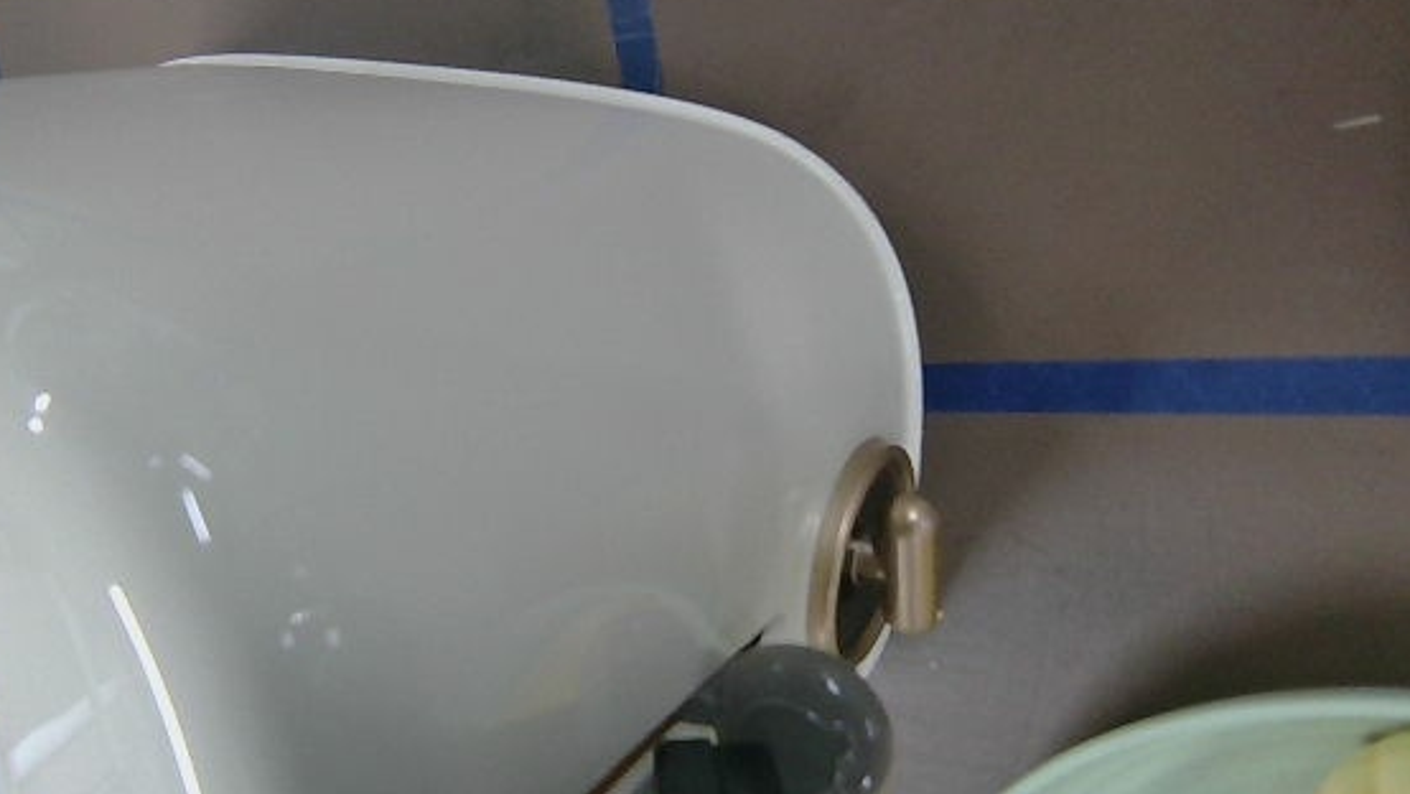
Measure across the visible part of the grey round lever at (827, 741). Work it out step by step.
Physical size ≈ 2.6 cm
Edge pixels: (722, 667), (885, 781)
Size in pixels = √((885 − 722)² + (781 − 667)²) = 199 px
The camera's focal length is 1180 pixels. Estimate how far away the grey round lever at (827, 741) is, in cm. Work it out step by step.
Depth = focal length × physical size / size in pixels = 1180 × 2.6 / 199 = 15.4 cm
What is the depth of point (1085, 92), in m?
0.20
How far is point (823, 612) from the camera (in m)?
0.18
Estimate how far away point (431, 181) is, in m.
0.15
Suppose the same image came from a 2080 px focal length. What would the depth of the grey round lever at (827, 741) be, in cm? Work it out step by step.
Depth = focal length × physical size / size in pixels = 2080 × 2.6 / 199 = 27.2 cm
